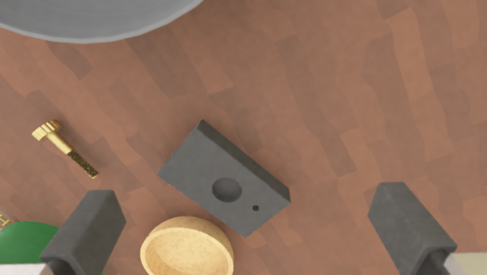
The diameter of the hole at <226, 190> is 2 cm.
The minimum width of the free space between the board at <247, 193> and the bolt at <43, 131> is 4 cm.
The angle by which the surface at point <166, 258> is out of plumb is 90°.
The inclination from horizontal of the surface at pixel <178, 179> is 0°.
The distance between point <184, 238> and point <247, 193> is 7 cm.
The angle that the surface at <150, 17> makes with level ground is 62°.
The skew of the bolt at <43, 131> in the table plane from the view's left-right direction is 55°.
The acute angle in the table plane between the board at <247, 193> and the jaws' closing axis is 42°.
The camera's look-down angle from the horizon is 65°.
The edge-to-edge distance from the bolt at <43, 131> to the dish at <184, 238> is 5 cm.
